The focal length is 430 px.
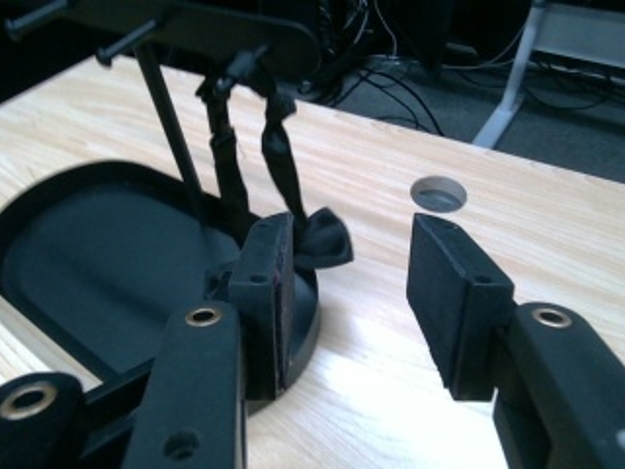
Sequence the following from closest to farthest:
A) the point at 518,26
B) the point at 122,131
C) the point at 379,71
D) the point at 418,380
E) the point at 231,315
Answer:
1. the point at 231,315
2. the point at 418,380
3. the point at 122,131
4. the point at 518,26
5. the point at 379,71

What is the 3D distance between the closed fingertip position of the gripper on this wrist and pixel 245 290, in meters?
0.04

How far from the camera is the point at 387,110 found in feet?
5.51

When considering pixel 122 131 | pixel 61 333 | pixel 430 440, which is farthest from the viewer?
pixel 122 131

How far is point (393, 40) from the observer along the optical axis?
6.075 ft

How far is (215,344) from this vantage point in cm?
6.5

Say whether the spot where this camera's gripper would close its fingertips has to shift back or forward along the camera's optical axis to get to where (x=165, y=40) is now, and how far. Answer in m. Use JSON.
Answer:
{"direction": "forward", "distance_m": 0.110}

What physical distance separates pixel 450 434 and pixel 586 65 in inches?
77.56

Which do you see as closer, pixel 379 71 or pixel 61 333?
pixel 61 333

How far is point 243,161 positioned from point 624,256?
1.120 ft

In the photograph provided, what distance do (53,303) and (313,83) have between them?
1.56 m

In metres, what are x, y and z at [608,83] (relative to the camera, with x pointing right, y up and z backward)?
(1.197, 0.612, -1.690)

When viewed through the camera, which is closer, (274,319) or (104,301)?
(274,319)

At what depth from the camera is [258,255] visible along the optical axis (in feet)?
0.28

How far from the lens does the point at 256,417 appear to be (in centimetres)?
25.6

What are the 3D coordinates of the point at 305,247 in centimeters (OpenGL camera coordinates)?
(-0.4, -0.8, -26.2)

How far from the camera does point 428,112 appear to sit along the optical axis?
1.64 meters

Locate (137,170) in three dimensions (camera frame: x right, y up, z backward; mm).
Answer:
(-162, 59, -394)

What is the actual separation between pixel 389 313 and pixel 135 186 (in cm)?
26.9

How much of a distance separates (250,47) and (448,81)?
1.80 meters

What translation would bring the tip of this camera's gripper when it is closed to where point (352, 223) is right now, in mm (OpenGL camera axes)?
(24, 18, -251)

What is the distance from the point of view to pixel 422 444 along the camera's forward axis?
24.0 centimetres

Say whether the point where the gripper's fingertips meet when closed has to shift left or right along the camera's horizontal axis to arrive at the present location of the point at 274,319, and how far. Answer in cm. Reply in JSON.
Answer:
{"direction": "left", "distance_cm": 1.7}

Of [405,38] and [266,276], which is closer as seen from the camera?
[266,276]

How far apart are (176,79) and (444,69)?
1601 mm

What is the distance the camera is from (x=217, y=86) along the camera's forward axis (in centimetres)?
17.5

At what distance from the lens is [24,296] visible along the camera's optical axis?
0.33 meters
